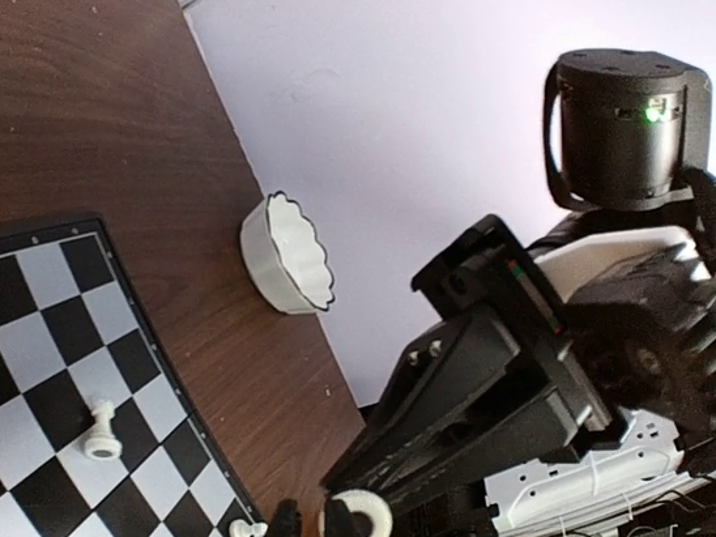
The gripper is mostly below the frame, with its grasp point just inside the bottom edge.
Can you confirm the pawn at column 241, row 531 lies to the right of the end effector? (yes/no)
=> no
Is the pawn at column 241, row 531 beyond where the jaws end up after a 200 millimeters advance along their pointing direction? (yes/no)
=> no
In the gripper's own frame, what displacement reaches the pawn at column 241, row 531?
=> 46 millimeters left, then 155 millimeters down, then 100 millimeters forward
